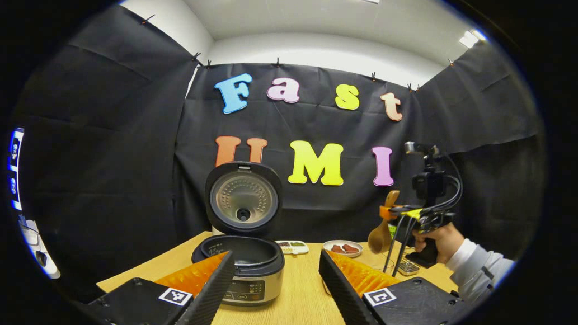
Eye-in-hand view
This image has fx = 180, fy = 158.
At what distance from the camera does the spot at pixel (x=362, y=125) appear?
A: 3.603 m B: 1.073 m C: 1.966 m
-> B
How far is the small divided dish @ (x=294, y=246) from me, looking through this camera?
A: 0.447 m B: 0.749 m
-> B
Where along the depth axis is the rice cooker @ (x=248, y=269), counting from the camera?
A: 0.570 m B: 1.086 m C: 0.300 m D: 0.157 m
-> C
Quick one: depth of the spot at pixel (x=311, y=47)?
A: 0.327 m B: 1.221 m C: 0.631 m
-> B
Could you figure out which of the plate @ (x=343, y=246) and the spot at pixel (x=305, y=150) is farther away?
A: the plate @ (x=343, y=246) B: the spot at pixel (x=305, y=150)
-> B
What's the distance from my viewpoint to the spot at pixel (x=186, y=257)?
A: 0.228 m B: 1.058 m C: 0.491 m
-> C
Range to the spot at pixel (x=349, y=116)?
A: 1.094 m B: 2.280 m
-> A
